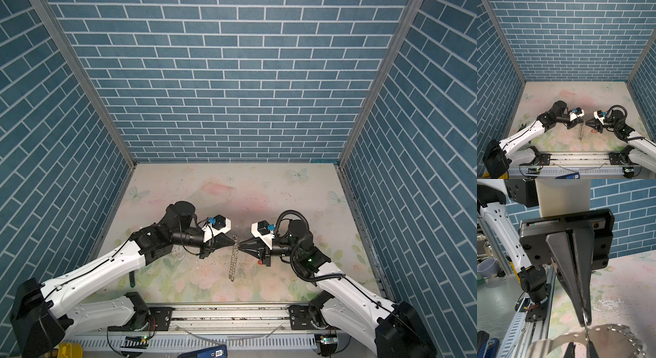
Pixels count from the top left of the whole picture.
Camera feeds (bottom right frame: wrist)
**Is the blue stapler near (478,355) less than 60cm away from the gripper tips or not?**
Yes.

